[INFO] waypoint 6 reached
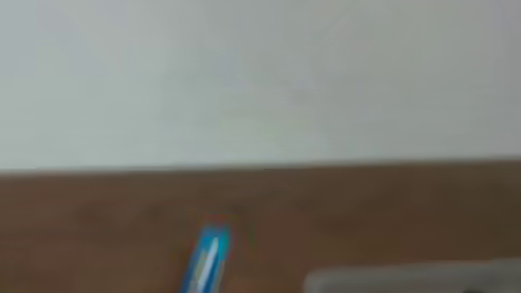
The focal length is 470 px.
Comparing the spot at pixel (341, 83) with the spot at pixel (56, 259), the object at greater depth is the spot at pixel (341, 83).
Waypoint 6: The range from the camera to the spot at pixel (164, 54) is 56.8 cm.
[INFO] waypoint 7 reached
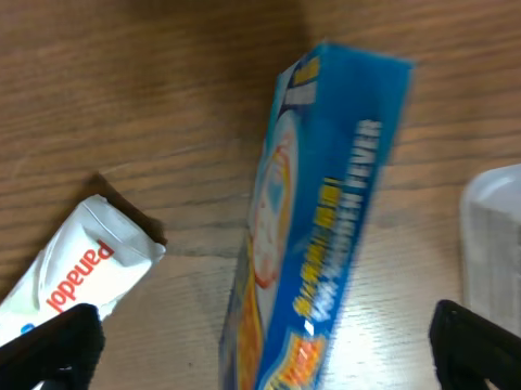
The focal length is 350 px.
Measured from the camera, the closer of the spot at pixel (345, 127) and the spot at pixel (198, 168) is the spot at pixel (345, 127).
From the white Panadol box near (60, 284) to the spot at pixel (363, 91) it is 17.4 cm.
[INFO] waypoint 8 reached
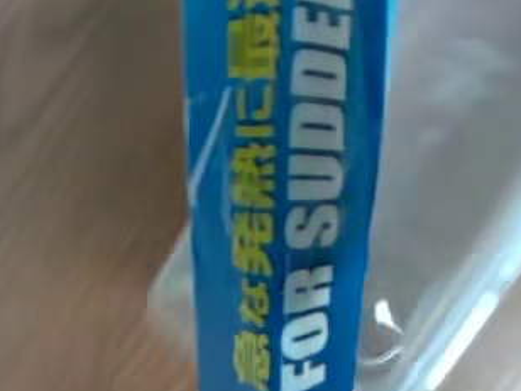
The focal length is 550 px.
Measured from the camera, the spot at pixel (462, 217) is 32.0 cm away.
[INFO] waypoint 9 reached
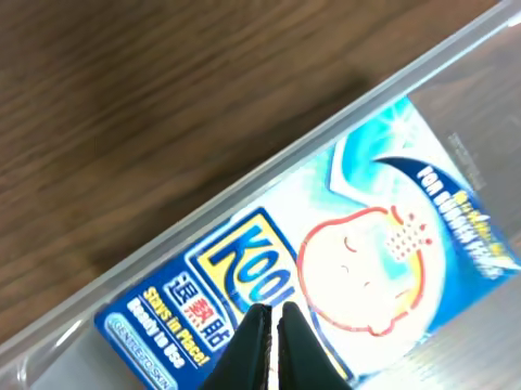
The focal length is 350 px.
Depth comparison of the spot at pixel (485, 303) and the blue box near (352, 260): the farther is the spot at pixel (485, 303).
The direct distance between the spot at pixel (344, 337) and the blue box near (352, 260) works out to 3.7 cm.
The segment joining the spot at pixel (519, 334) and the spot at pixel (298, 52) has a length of 20.5 cm.
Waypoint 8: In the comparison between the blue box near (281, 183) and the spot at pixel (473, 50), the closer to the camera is the blue box near (281, 183).
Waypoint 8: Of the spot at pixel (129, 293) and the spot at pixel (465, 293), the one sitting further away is the spot at pixel (129, 293).
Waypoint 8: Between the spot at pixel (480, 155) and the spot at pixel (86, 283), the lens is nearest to the spot at pixel (480, 155).
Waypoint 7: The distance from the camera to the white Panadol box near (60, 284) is 18.0 cm.
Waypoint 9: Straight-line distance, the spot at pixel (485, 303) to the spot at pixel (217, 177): 16.9 cm.
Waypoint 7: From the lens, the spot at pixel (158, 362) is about 22.7 cm away.
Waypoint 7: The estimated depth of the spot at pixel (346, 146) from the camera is 9.4 cm.
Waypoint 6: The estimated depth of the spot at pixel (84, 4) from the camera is 50.9 cm.
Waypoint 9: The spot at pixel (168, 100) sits 17.4 cm from the camera.
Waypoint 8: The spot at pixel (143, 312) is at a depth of 37.2 cm.
